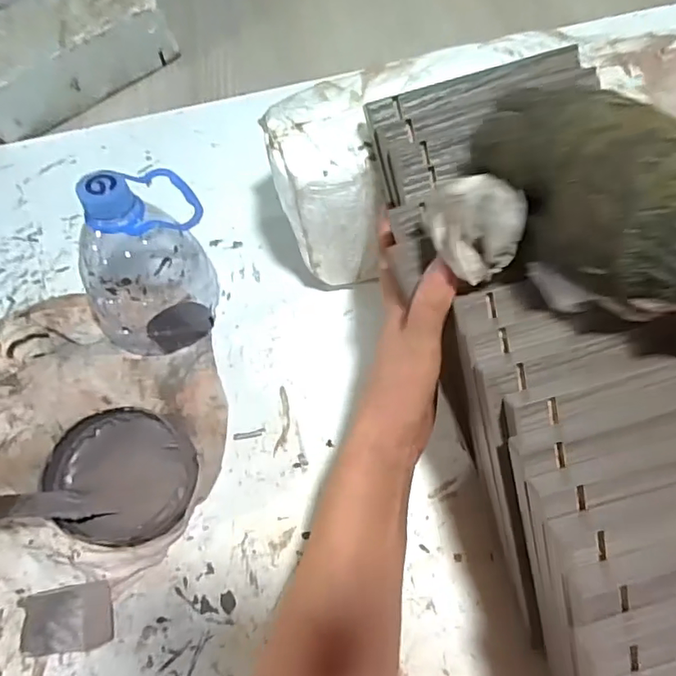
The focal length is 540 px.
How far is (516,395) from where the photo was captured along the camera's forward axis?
0.849ft

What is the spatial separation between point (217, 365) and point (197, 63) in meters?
0.372

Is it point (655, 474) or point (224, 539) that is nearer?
point (655, 474)

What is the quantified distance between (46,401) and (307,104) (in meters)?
0.298

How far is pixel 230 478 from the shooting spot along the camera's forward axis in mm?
408

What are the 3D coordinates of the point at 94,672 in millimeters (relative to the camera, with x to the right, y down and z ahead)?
(-160, 223, 362)

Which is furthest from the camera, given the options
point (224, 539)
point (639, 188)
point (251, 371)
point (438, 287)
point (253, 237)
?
point (253, 237)

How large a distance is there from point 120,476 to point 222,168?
31.1 centimetres

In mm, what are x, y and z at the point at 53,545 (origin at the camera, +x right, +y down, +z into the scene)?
(-195, 146, 390)

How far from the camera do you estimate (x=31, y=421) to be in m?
0.437

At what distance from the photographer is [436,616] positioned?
340mm

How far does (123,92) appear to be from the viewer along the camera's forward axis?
0.630m

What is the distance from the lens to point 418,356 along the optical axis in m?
0.289

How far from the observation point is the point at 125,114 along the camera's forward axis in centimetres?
61.8

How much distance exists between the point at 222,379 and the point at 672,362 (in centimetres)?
32.6

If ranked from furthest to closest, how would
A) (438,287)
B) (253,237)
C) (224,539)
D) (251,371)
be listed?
(253,237)
(251,371)
(224,539)
(438,287)

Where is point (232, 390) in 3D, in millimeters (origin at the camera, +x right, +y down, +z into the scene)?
(-83, 44, 444)

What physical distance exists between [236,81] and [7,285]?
31.2 centimetres

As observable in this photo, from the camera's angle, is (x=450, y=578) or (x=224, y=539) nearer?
(x=450, y=578)

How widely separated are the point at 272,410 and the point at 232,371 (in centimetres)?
5.0

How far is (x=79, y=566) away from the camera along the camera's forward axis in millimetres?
382

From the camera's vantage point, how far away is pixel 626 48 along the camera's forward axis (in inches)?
21.95

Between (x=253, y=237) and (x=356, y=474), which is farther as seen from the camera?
(x=253, y=237)
